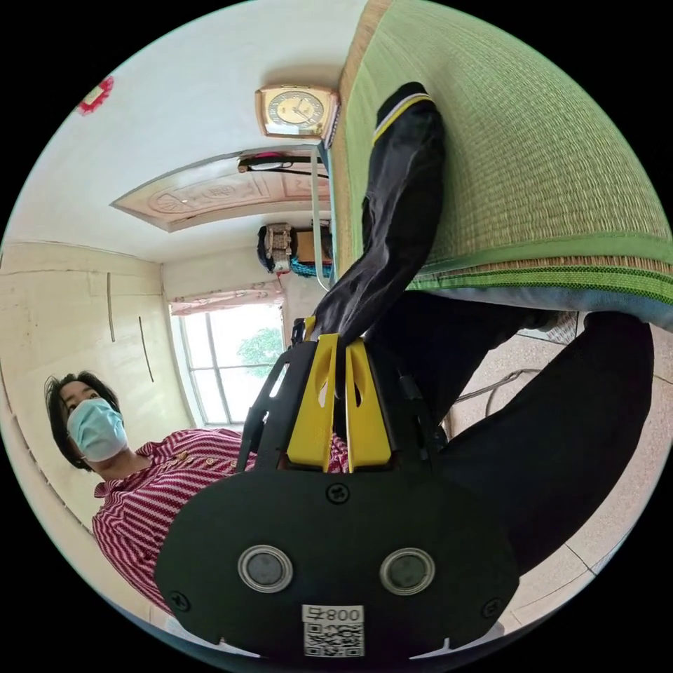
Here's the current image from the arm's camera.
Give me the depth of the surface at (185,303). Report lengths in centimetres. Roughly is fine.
The camera is 238cm from the surface at (185,303).
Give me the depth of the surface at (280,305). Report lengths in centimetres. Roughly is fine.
The camera is 265cm from the surface at (280,305).
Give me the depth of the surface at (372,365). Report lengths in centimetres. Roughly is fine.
The camera is 9cm from the surface at (372,365).
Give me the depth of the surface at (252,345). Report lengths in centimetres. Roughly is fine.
The camera is 291cm from the surface at (252,345).
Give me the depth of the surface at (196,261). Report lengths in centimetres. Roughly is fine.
The camera is 234cm from the surface at (196,261).
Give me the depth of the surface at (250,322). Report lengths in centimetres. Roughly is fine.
The camera is 281cm from the surface at (250,322).
